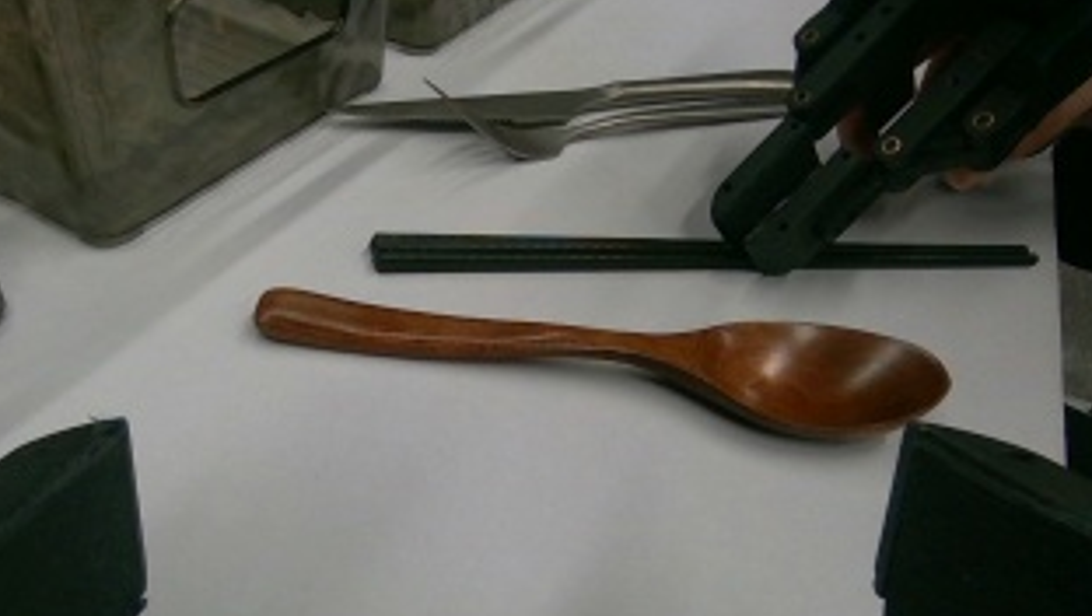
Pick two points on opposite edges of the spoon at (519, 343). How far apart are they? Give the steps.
Physical size ≈ 18.3 cm
Opposite edges: (257, 311), (944, 397)
Size in pixels = √((944 − 257)² + (397 − 311)²) = 692 px
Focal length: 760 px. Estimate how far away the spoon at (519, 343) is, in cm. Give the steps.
Depth = focal length × physical size ÷ size in pixels = 760 × 18.3 ÷ 692 = 20.1 cm
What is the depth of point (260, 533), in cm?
16.9
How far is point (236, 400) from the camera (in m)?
0.194
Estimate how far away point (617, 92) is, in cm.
32.0
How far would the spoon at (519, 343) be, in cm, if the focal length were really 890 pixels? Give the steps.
Depth = focal length × physical size ÷ size in pixels = 890 × 18.3 ÷ 692 = 23.5 cm
